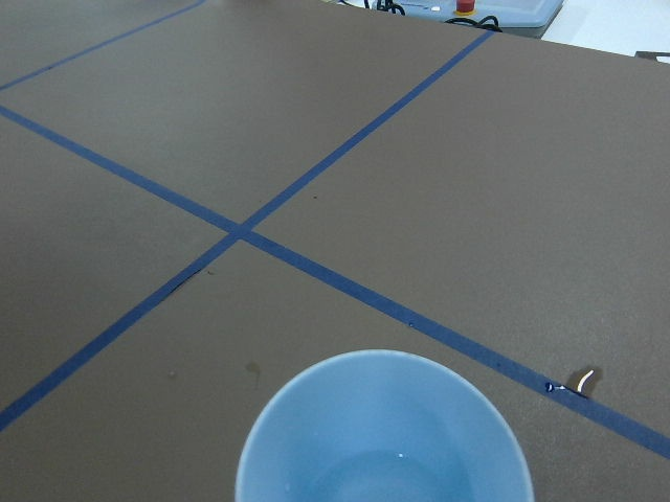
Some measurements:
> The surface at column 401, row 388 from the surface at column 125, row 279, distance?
0.211 metres
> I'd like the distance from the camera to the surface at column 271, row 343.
0.262 metres
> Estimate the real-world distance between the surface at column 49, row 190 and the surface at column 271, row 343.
0.243 metres
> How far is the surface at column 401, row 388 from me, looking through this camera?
0.164 metres
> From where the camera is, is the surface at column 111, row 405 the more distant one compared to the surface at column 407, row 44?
no
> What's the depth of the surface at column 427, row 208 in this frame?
0.334 metres
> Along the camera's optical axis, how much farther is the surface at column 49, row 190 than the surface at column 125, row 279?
0.075 metres
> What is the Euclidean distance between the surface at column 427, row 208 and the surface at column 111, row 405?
0.225 metres
